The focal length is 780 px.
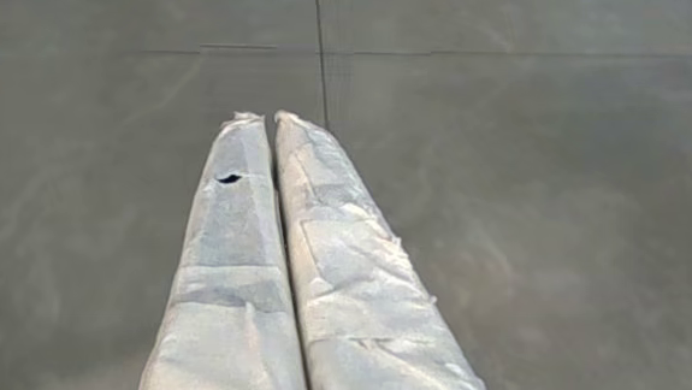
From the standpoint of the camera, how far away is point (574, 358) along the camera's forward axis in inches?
35.78

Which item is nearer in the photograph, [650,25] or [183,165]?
[183,165]

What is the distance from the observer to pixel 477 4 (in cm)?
134.9

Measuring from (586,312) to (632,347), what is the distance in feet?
0.189

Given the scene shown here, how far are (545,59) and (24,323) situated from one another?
85.5cm

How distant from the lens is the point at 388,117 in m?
1.141

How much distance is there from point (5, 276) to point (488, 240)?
58.8 centimetres

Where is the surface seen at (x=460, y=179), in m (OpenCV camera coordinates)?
(0.143, -0.019, 1.071)

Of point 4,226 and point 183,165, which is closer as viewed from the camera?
point 4,226

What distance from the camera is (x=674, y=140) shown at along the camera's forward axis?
1.165 meters

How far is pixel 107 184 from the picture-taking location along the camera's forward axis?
1.002 m

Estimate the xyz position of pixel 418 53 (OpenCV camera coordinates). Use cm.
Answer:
(10.5, -21.7, 124.6)

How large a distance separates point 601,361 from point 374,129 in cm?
41.3

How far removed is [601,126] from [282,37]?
1.573 feet

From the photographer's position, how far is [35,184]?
0.989 m

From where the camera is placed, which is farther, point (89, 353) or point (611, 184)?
point (611, 184)

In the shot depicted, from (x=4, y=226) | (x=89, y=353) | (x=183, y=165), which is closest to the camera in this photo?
(x=89, y=353)

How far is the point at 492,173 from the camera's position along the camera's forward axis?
108.4cm

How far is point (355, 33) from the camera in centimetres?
126.7

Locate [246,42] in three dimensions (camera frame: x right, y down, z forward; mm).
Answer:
(-159, -238, 1225)

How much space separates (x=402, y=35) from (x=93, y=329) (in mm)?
687

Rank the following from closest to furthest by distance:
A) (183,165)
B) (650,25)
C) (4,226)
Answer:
(4,226) < (183,165) < (650,25)

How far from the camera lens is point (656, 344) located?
0.935 meters
